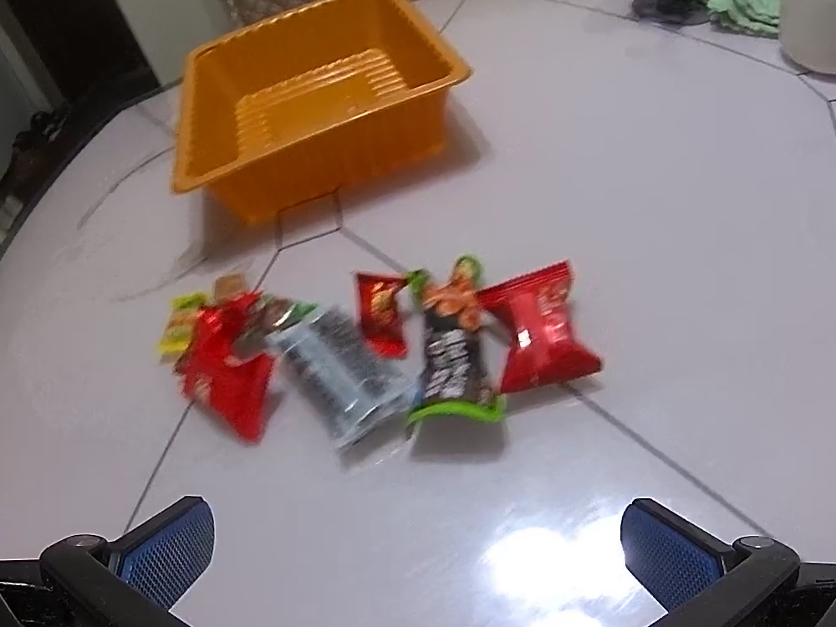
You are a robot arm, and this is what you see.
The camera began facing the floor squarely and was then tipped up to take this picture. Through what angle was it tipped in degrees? 42
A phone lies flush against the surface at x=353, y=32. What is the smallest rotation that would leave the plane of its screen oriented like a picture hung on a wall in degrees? 15
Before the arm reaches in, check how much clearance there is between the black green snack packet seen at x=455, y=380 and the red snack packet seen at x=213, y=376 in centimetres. 8.1
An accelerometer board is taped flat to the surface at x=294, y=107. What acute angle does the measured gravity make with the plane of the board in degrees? 89
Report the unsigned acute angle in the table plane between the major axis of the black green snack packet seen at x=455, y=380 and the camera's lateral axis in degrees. 89
